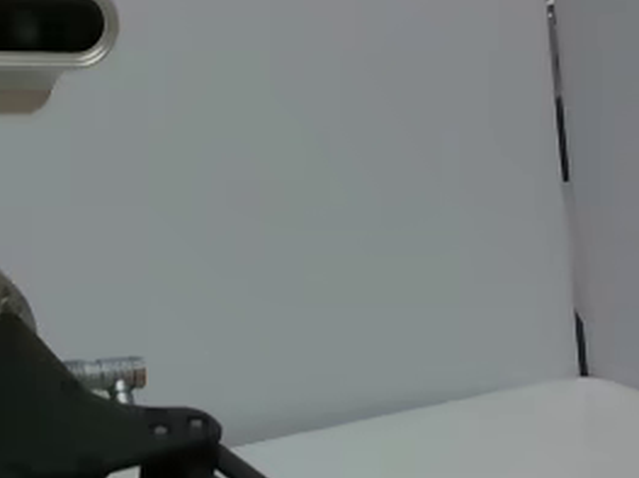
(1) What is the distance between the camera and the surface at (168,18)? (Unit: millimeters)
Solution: Roughly 850 millimetres.
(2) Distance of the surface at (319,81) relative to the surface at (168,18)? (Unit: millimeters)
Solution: Roughly 98 millimetres.
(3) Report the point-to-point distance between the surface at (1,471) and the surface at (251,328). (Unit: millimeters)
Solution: Roughly 582 millimetres.
